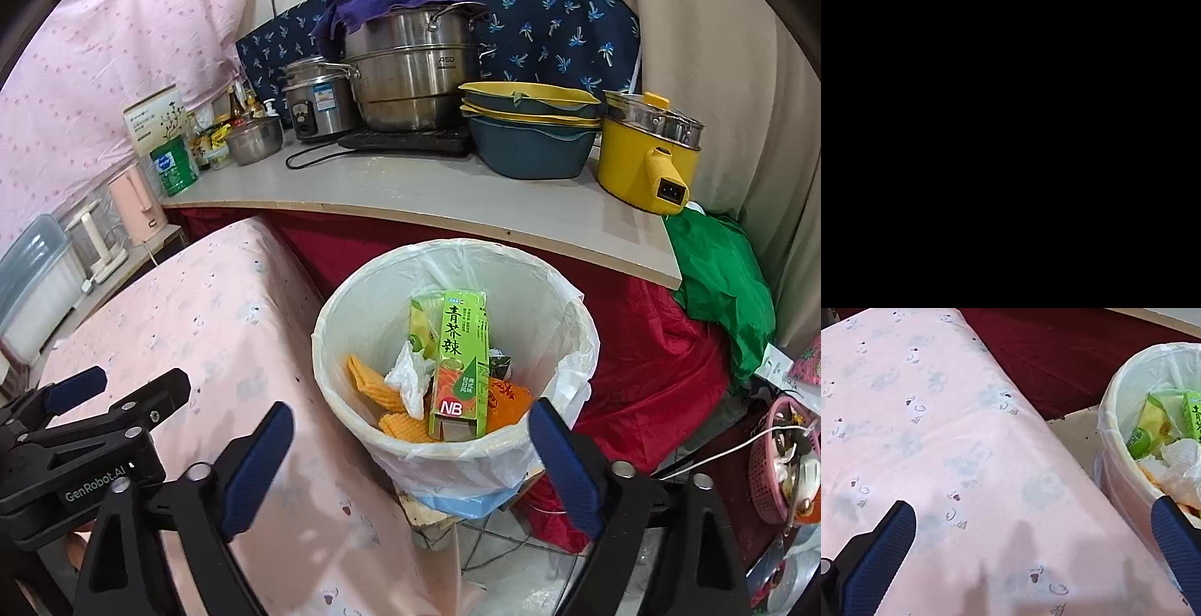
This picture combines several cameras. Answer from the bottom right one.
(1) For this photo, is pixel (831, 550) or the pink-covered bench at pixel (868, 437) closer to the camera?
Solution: Pixel (831, 550)
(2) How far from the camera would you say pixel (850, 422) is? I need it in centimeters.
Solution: Approx. 30.5 cm
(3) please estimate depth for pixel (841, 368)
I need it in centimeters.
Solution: Approx. 35.8 cm
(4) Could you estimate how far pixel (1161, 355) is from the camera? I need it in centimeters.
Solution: Approx. 31.4 cm
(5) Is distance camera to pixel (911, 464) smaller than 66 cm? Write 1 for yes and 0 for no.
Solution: 1
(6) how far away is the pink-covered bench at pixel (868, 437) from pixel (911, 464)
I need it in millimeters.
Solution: Approx. 63 mm
